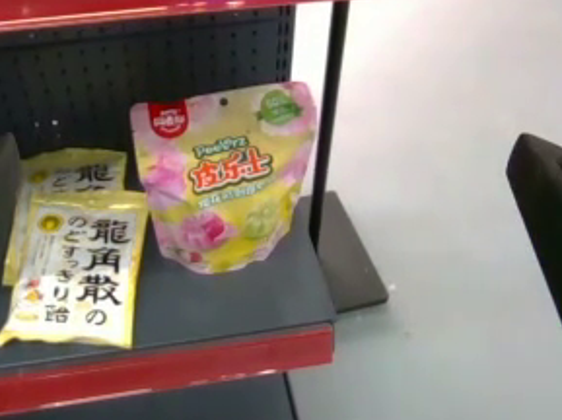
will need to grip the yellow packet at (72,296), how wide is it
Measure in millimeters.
Approximately 118 mm.

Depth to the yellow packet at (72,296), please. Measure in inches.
Approximately 25.5 in.

